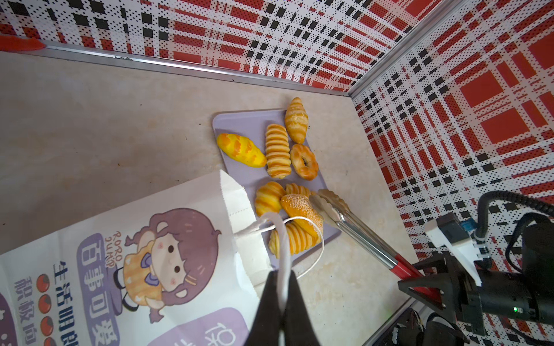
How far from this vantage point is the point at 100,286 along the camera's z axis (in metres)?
0.16

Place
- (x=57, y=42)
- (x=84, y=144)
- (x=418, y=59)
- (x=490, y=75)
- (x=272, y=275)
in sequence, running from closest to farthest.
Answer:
(x=272, y=275), (x=84, y=144), (x=57, y=42), (x=490, y=75), (x=418, y=59)

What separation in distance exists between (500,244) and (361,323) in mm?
466

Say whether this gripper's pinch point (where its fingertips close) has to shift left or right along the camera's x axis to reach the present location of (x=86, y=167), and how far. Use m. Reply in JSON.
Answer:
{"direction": "left", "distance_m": 0.333}

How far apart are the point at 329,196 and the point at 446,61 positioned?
603 millimetres

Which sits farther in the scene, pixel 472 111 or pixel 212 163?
pixel 472 111

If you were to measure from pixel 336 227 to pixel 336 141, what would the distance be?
0.37 meters

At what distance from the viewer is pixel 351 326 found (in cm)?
47.1

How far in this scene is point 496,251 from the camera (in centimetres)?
57.0

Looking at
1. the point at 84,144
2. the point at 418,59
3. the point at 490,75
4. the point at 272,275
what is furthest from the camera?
the point at 418,59

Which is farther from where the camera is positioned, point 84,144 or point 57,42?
point 57,42

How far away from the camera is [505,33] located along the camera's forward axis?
0.51 meters

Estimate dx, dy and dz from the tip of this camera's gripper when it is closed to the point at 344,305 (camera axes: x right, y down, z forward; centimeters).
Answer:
(15.7, 26.0, 38.7)

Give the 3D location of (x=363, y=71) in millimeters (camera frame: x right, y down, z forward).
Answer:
(334, -375, 790)

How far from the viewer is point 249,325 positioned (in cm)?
15.1

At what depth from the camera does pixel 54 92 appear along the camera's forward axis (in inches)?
13.75

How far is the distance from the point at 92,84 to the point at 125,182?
201 millimetres

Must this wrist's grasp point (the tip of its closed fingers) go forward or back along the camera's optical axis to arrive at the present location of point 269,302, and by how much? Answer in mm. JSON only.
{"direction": "back", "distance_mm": 22}

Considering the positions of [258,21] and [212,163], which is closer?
[212,163]

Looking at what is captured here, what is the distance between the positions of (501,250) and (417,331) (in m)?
0.35

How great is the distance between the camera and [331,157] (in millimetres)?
644

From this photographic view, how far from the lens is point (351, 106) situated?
818 millimetres

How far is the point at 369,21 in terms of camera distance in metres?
0.58

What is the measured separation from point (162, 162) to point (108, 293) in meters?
0.27

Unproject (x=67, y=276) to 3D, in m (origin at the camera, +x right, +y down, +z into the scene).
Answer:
(-0.186, 0.086, 0.169)

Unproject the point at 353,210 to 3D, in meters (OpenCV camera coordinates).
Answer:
(0.229, 0.117, 0.610)

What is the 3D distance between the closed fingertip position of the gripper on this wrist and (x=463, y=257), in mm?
339
